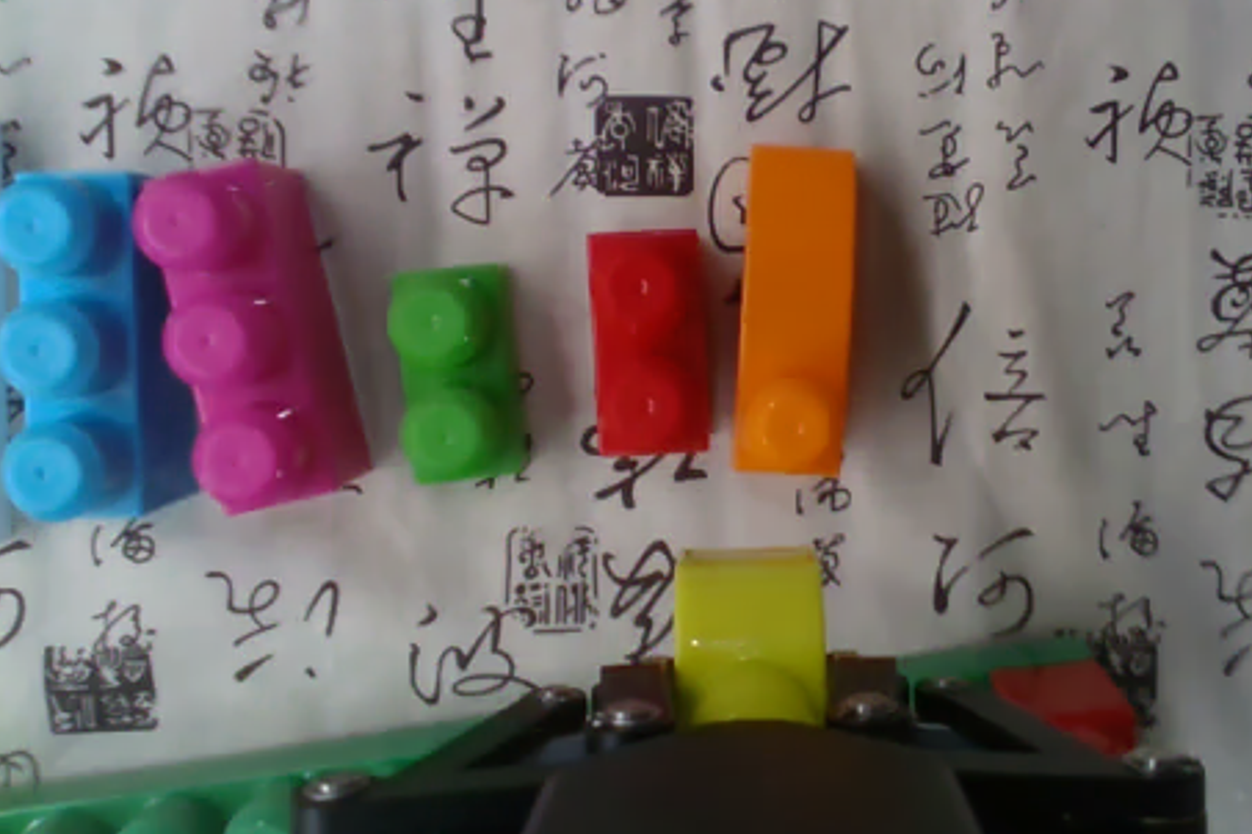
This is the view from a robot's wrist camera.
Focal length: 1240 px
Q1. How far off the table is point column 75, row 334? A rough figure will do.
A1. 5 centimeters

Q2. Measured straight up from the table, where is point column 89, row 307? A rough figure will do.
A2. 4 centimeters

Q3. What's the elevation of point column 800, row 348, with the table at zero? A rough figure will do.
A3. 4 centimeters

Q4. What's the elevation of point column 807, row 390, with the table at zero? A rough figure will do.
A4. 5 centimeters

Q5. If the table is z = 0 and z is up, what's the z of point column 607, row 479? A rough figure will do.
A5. 0 centimeters

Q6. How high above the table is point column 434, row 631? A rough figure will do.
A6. 0 centimeters

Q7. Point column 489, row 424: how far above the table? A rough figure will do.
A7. 3 centimeters

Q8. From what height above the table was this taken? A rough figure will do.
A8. 38 centimeters

